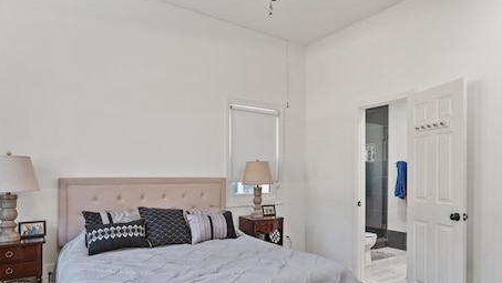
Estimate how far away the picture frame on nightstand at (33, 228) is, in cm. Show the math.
Endpoints: (17, 230), (46, 228)
True size ≈ 24.4 cm
Apparent size = √((46 - 17)² + (230 - 228)²) = 29 px
Focal length ≈ 360 px
Distance from the camera = focal length × true size / apparent size = 360 × 24.4 / 29 = 302.9 cm
